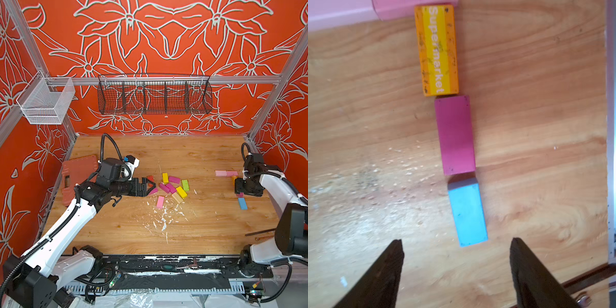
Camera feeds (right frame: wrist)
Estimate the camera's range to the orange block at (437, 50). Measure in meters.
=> 0.130
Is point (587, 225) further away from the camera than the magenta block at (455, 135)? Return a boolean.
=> True
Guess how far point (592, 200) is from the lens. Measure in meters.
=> 0.195
